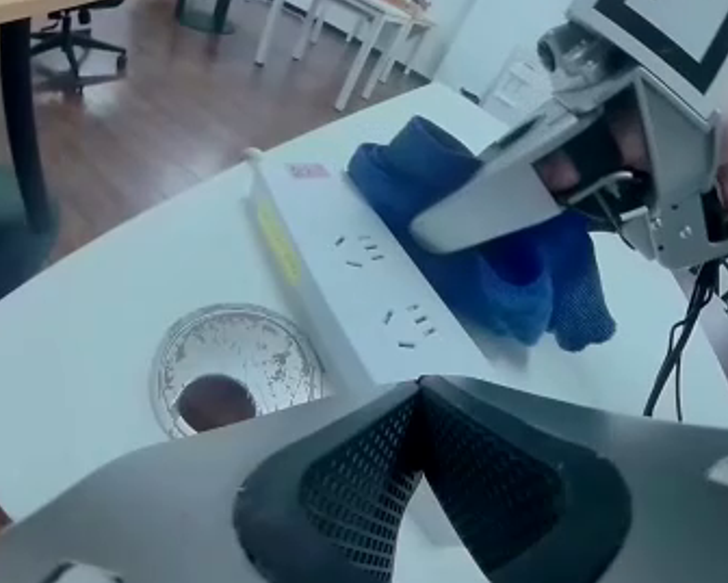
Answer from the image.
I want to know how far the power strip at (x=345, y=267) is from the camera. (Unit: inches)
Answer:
around 5.7 in
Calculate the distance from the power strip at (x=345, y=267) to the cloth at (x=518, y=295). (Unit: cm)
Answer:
around 8.2 cm
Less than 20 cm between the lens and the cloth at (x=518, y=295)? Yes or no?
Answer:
yes
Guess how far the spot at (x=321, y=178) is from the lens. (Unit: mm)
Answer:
around 171 mm
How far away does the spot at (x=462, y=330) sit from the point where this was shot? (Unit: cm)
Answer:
around 14.5 cm
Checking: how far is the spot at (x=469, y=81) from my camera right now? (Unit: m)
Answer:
around 2.741 m
